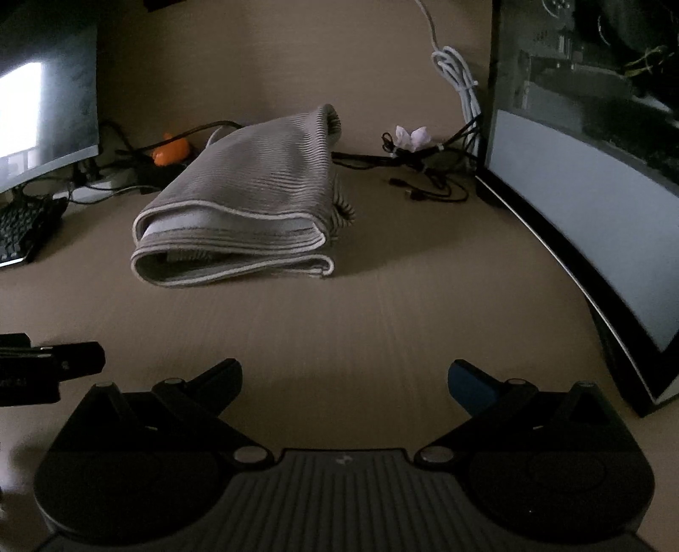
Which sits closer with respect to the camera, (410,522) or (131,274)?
(410,522)

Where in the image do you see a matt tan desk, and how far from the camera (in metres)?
(425,306), 0.208 metres

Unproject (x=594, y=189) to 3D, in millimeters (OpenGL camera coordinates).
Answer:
(186, 71, -175)

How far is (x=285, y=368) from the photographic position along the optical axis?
0.163 meters

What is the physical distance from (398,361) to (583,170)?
0.674 feet

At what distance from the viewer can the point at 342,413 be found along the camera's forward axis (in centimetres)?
14.3

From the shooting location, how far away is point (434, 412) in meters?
0.144

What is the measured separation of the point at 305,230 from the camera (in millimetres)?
207

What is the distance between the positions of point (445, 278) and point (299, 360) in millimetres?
129

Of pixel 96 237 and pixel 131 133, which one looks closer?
pixel 96 237

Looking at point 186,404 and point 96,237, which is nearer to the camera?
point 186,404

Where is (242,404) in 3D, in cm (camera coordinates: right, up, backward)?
(-5.3, -6.0, -14.1)

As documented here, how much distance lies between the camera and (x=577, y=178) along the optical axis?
192 mm

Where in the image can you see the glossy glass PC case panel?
[594,128]

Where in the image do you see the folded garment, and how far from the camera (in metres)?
(242, 200), 0.186 metres

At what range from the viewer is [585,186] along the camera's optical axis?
184 millimetres

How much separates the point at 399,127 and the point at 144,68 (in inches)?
16.00

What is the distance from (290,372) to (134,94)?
1.624ft

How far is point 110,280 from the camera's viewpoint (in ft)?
0.698

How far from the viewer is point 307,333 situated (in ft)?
0.604
